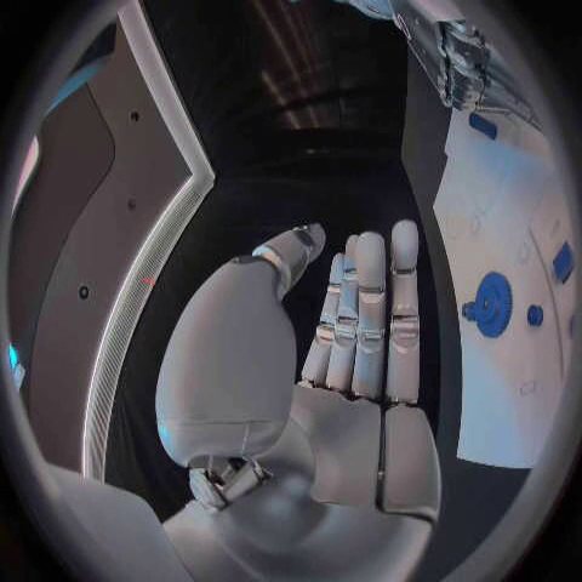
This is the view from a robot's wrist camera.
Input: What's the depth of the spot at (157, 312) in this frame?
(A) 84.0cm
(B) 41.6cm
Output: A
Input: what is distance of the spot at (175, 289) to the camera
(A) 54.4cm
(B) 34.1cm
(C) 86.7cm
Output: C
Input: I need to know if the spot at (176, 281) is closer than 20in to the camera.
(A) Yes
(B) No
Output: B
